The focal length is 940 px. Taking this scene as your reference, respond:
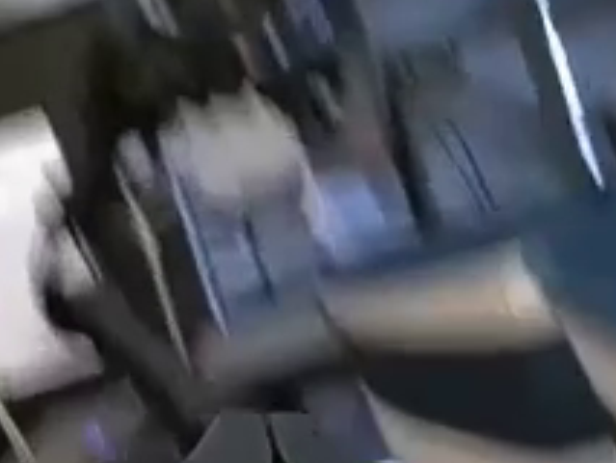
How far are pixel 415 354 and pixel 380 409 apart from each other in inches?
5.53

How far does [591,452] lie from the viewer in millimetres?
417

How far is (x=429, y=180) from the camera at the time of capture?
167.7cm

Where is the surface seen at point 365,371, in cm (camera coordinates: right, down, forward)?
(3.5, 9.2, 61.5)

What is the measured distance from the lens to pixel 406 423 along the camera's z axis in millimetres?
588

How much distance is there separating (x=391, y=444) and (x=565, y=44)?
316.5cm

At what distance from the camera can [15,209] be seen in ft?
10.905

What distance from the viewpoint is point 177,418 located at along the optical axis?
783 mm

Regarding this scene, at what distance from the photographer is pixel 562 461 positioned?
41.8 cm

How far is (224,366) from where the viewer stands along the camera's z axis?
128.6 centimetres

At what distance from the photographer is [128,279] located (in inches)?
35.15

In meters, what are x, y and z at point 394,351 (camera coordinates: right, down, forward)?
(0.046, 0.067, 0.528)

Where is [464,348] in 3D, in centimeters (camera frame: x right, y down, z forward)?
(7.0, 5.5, 44.6)

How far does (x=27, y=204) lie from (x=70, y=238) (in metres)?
2.572

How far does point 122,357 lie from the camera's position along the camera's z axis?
33.18 inches

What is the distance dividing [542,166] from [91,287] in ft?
9.581
